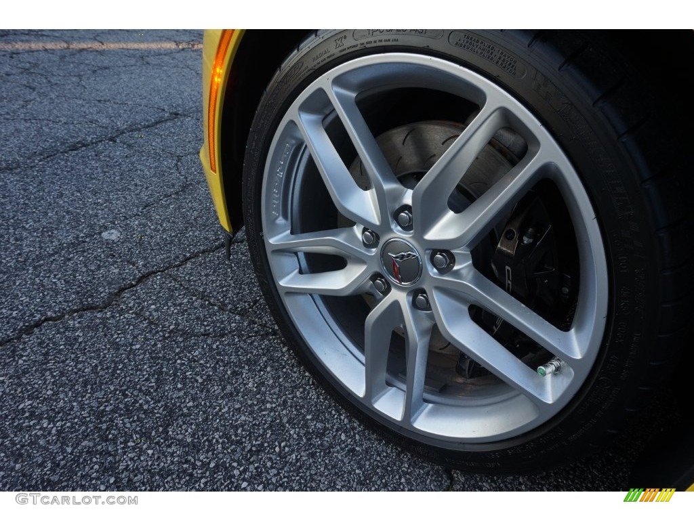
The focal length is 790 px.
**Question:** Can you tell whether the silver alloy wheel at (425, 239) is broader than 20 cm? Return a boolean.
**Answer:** True

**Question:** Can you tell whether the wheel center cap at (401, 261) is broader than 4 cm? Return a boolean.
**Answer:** True

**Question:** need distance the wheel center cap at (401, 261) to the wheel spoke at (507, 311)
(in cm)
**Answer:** It comes to 15.0 cm.

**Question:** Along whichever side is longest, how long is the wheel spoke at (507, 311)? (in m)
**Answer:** 0.197 m end to end.

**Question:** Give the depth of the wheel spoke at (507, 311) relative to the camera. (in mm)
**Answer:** The camera is 938 mm from the wheel spoke at (507, 311).

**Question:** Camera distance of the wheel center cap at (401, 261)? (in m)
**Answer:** Approximately 1.000 m.

